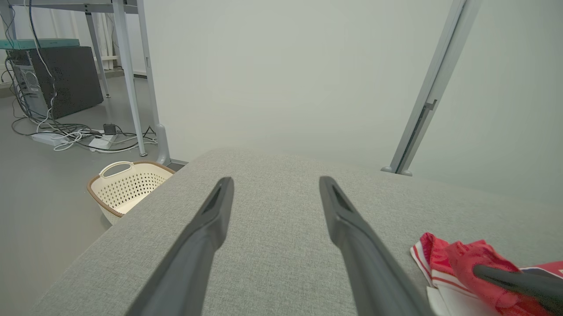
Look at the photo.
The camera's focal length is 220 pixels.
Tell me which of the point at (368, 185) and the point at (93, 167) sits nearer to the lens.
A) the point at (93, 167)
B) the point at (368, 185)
B) the point at (368, 185)
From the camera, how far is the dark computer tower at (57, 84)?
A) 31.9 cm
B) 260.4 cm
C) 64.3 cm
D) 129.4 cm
D) 129.4 cm
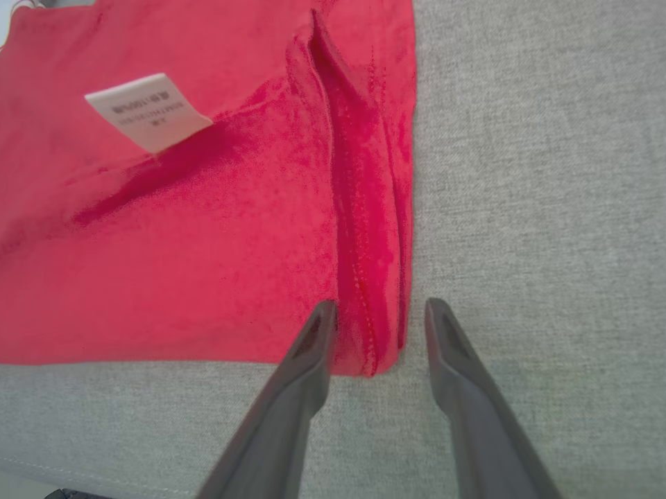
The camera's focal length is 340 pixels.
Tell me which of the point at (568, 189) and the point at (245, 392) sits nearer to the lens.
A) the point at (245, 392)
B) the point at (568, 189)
B) the point at (568, 189)
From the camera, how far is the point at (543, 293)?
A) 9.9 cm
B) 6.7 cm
A) 9.9 cm
